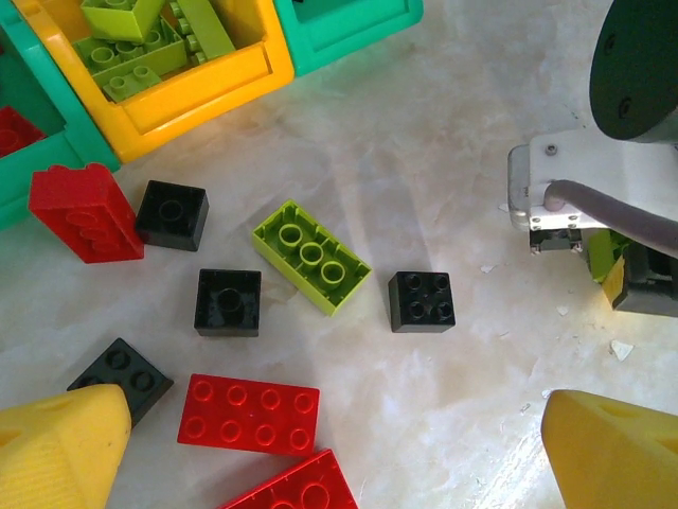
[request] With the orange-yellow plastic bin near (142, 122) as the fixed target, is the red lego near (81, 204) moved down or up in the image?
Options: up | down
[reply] up
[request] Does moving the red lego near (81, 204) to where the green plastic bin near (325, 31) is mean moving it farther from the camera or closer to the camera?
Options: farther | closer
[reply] farther
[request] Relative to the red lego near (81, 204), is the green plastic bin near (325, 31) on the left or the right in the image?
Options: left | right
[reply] right
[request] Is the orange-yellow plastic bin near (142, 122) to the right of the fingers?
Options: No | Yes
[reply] No
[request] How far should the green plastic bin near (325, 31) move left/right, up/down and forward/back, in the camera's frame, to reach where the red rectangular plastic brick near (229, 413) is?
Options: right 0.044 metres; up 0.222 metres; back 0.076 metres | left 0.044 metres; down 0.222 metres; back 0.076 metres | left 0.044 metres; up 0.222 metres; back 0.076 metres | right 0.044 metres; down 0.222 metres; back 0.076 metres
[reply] left 0.044 metres; down 0.222 metres; back 0.076 metres
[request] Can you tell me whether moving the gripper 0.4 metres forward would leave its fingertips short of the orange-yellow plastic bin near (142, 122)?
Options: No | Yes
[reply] No
